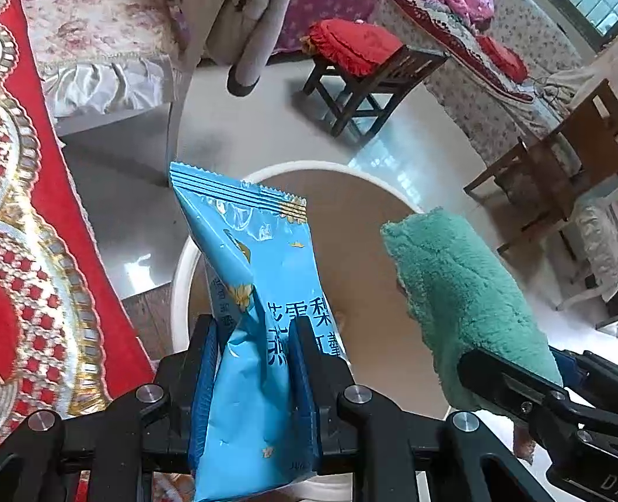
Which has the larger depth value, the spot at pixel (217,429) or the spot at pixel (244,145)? spot at pixel (244,145)
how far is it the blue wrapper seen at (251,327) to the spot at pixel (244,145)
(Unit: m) 1.16
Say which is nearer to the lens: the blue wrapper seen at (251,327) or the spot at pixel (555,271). blue wrapper seen at (251,327)
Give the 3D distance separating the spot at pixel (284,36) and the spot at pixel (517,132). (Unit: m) 1.29
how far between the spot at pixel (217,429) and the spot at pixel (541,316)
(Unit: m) 2.01
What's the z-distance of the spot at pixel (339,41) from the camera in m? 1.10
